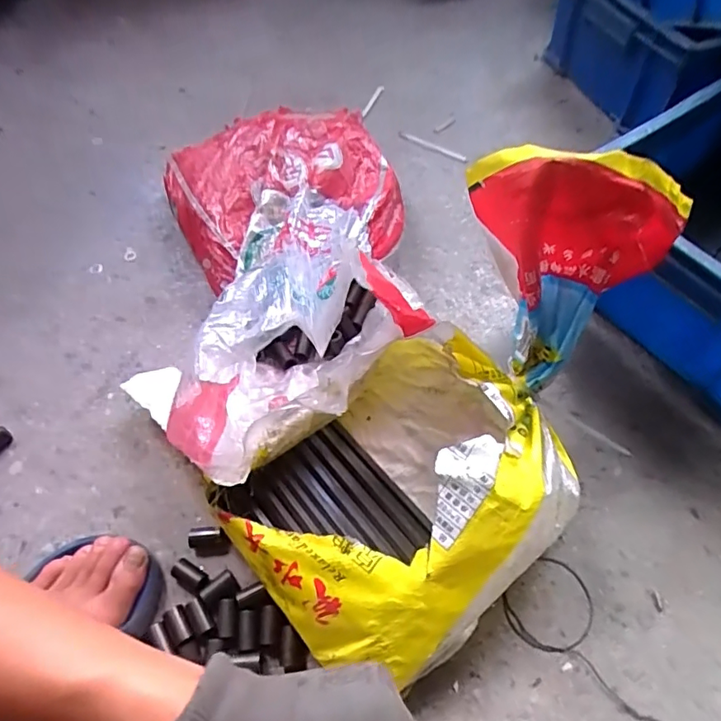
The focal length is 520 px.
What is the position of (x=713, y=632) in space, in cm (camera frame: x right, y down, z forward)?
(29.2, 22.5, 42.6)

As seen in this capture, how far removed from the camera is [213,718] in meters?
0.243

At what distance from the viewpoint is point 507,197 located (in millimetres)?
372

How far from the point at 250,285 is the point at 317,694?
310mm

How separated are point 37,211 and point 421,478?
0.703 meters

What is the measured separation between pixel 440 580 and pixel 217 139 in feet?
1.877

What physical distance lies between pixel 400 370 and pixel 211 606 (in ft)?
0.923

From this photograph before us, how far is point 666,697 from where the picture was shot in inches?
15.90

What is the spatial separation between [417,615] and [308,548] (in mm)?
92

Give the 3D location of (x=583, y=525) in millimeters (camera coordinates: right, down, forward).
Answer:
(206, 152, 475)

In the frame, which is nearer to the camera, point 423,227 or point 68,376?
point 68,376

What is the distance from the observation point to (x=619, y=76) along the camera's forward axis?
0.764 m

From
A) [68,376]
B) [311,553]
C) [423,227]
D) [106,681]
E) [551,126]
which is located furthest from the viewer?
[551,126]

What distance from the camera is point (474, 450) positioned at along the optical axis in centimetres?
38.1

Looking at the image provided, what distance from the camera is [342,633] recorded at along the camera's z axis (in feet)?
1.240

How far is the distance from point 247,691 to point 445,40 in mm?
953

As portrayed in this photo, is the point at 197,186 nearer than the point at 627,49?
Yes

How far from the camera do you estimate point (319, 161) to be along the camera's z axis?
23.52 inches

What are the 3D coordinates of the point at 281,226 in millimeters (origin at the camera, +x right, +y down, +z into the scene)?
(-84, -144, 553)

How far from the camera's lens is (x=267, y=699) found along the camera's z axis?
0.833 ft

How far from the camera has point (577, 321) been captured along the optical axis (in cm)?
40.4

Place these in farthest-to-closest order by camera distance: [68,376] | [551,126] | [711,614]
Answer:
[551,126] → [68,376] → [711,614]

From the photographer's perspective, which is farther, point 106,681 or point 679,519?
point 679,519
